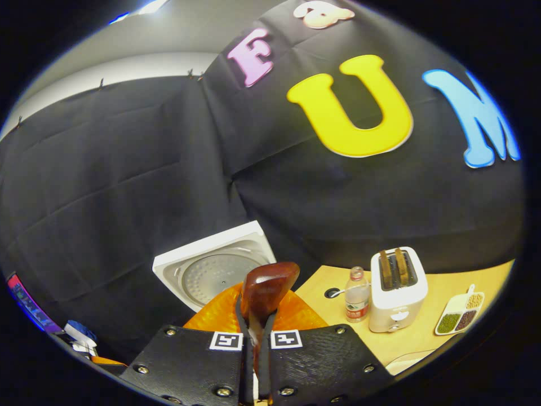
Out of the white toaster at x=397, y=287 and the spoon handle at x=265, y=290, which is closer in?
The spoon handle

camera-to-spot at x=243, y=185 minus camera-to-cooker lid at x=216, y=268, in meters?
0.496 metres

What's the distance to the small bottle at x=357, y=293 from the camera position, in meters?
0.322 metres

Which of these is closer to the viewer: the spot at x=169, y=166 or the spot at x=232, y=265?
The spot at x=232, y=265

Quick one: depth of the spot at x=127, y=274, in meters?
0.629 metres

